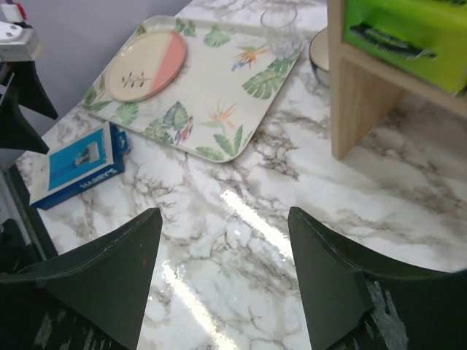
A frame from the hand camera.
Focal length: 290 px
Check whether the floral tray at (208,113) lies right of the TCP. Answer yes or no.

No.

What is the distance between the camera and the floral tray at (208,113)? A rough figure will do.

54 centimetres.

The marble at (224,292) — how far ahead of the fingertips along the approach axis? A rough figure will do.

5 centimetres.

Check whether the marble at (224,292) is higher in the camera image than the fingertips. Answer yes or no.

No.

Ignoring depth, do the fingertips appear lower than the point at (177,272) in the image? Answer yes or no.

No.

